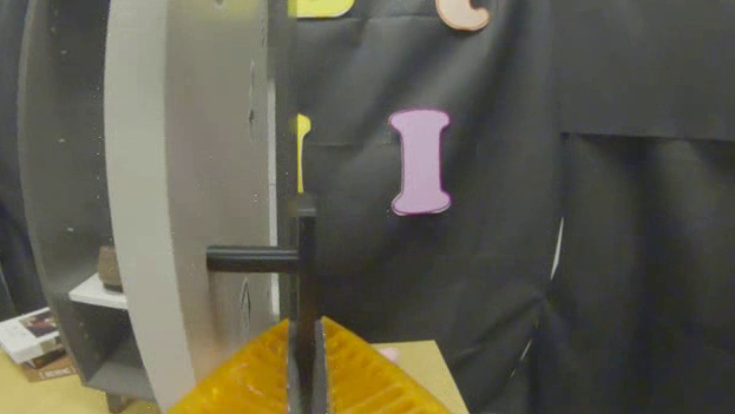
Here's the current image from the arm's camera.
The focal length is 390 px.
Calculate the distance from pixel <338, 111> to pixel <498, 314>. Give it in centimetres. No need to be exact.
92 cm.
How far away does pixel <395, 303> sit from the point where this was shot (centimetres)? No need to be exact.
119 cm.
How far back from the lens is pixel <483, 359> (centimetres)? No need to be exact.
128 cm.
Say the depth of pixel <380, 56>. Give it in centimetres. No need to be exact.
98 cm.
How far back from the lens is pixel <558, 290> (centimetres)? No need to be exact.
115 cm.
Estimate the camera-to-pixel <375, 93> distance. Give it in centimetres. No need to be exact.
101 cm.
